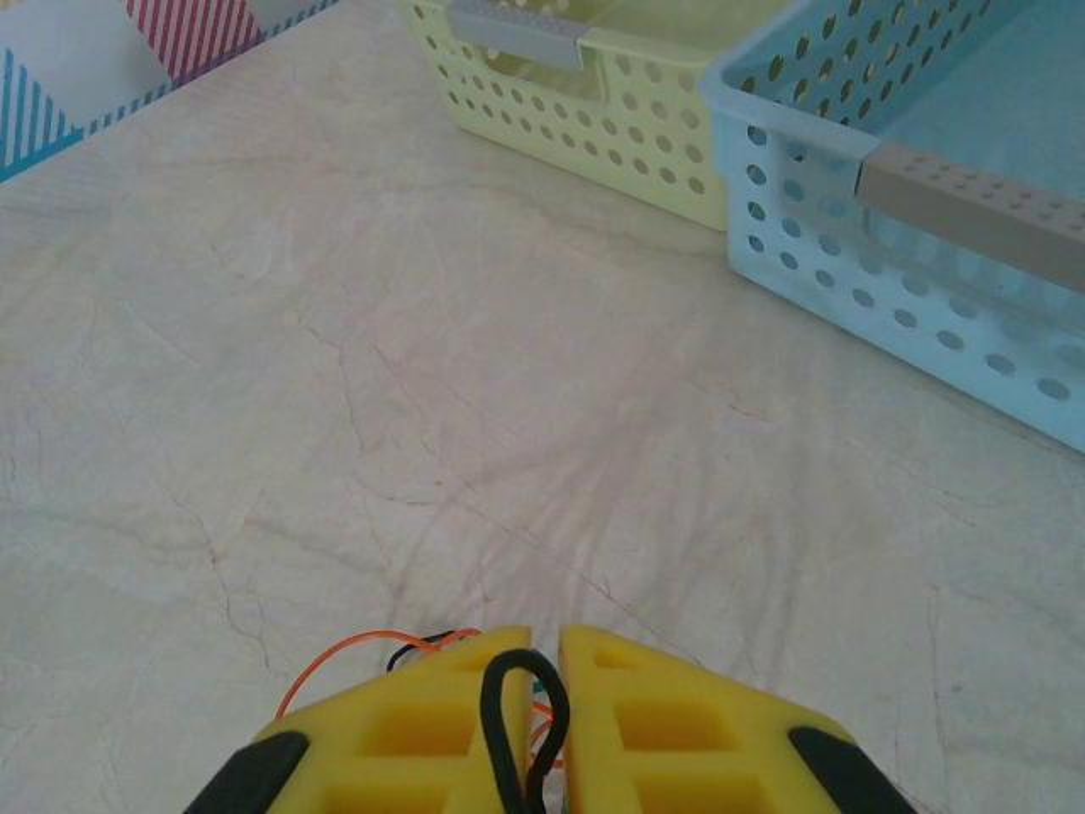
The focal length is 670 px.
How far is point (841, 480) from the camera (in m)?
0.210
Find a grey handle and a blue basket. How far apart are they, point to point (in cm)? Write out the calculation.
Grey handle: at (1026, 228), depth ~ 14.8 cm
Blue basket: at (868, 117), depth ~ 28.1 cm
Difference across the image ~ 8.9 cm
Depth difference = 28.1 - 14.8 = 13.3 cm
Distance = sqrt(difference across the image**2 + depth difference**2) = sqrt(8.9**2 + 13.3**2) = 16.0 cm
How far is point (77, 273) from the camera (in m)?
0.387
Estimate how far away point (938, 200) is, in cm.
16.0
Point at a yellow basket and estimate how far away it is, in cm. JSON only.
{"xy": [582, 85], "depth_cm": 26.9}
